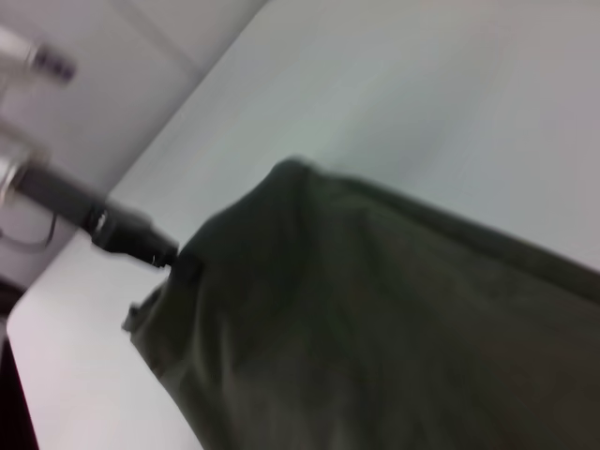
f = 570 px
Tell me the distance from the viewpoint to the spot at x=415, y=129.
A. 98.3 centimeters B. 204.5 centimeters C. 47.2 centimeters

C

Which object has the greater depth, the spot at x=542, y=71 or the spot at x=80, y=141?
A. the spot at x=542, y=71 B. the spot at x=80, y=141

B

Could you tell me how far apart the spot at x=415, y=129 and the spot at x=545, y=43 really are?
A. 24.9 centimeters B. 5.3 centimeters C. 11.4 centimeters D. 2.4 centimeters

C

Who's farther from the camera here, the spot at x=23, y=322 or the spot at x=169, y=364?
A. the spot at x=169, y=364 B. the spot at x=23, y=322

B

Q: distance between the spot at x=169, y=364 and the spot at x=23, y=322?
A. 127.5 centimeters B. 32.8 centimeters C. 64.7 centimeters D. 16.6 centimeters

B

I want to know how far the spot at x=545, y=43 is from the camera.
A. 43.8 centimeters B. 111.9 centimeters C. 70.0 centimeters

A

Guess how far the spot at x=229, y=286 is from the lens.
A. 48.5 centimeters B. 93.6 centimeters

A

